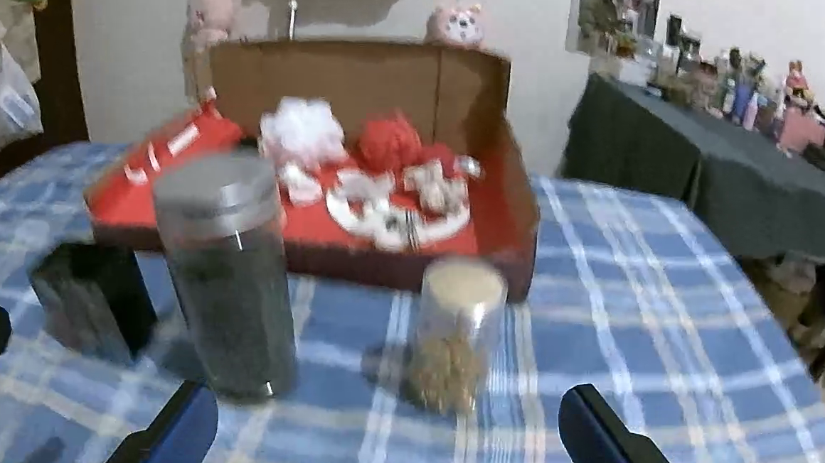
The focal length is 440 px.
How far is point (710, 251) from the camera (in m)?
0.368
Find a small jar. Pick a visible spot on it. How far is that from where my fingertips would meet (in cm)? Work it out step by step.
Where the fingertips would meet: at (389, 385), depth ≈ 12.9 cm
Small jar: at (452, 338), depth ≈ 20.0 cm
Ahead = object depth - fingertip depth = 20.0 - 12.9 = 7.1 cm
Right of the fingertips ≈ 3.0 cm
Down from the fingertips ≈ -0.3 cm
Straight-line distance = sqrt(ahead^2 + right^2 + down^2) = sqrt(7.1^2 + 3.0^2 + (-0.3)^2) = 7.7 cm
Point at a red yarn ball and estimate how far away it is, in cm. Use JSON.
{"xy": [392, 134], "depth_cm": 43.8}
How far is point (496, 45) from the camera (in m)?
1.157
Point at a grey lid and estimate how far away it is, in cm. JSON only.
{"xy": [216, 184], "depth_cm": 16.7}
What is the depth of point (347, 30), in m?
1.183
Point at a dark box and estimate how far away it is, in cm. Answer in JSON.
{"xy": [93, 302], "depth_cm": 21.3}
